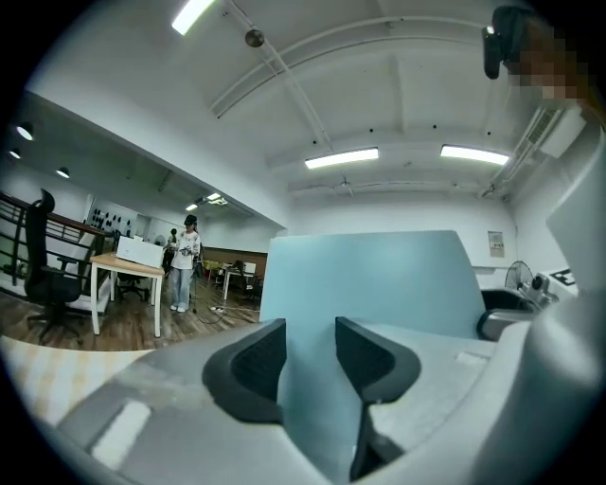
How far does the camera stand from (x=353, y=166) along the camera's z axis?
2640 mm

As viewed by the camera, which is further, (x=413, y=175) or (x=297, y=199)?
(x=297, y=199)

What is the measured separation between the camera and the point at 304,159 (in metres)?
2.515

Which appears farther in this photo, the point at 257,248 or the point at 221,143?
the point at 257,248

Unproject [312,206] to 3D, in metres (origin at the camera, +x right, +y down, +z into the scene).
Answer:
(0.134, -1.060, 3.616)

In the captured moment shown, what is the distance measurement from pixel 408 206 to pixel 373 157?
1494 mm

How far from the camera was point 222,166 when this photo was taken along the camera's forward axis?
2.043 m

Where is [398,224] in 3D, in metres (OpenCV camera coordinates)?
(1.856, -0.474, 2.647)

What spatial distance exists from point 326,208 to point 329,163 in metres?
1.401

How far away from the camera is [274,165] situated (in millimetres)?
2864

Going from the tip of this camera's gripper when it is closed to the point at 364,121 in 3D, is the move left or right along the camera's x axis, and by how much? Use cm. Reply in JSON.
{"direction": "right", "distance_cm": 86.7}

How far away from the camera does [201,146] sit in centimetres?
164.3

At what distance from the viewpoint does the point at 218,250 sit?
514.3 centimetres

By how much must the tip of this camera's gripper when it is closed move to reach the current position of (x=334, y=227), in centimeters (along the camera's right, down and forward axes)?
(61.3, -51.7, 313.7)

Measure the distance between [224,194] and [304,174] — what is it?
73.45 inches

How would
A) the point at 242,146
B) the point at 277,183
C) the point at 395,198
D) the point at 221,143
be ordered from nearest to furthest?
the point at 221,143 < the point at 242,146 < the point at 395,198 < the point at 277,183

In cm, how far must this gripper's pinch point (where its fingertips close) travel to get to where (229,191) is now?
273.8

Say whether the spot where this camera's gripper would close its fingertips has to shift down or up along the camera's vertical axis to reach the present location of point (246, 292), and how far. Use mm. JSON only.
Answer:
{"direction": "down", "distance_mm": 924}

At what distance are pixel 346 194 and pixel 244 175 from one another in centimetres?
229.5

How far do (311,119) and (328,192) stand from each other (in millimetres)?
1783

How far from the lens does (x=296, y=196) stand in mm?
3861

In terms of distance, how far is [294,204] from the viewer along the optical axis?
3.897 metres

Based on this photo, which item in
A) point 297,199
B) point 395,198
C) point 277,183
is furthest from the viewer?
point 297,199

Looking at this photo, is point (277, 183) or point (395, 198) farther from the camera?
point (277, 183)

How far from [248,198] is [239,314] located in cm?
221.4

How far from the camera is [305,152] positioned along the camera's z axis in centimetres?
254.4

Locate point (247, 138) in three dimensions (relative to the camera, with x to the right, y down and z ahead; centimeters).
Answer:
(-120.0, -218.2, 232.8)
